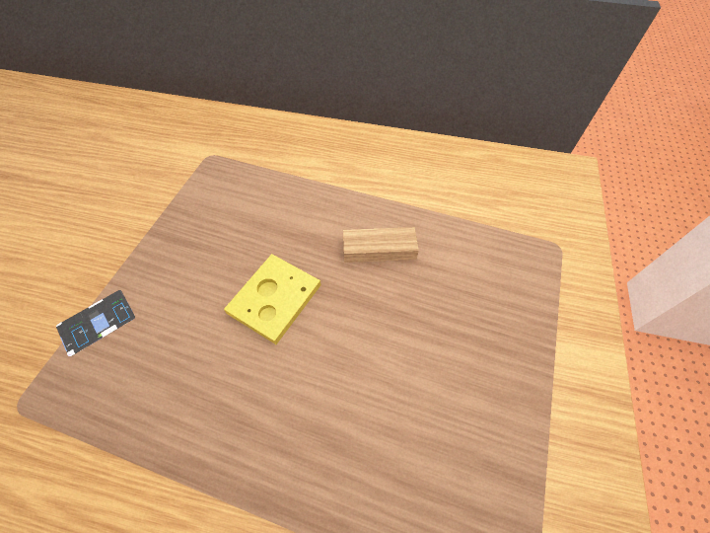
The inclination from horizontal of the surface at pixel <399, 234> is 0 degrees.
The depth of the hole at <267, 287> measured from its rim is 1 cm.
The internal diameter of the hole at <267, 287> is 3 cm.
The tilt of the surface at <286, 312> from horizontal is 0 degrees.
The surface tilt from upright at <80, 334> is 90 degrees.
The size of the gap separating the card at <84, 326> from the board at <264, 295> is 12 cm.
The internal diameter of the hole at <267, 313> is 2 cm.
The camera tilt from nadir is 31 degrees.
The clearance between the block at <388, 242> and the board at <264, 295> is 5 cm.
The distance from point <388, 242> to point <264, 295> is 18 cm.
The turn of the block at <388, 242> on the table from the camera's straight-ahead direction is 87 degrees.
